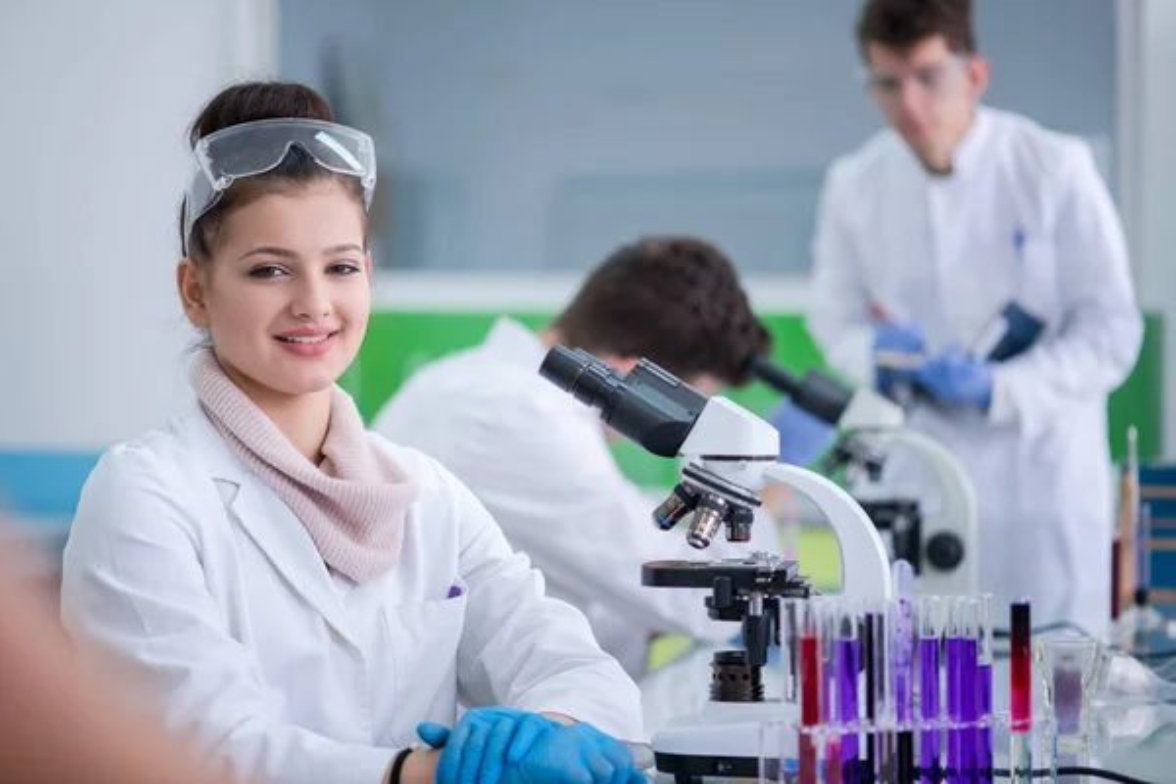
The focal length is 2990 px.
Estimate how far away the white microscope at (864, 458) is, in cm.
332.2
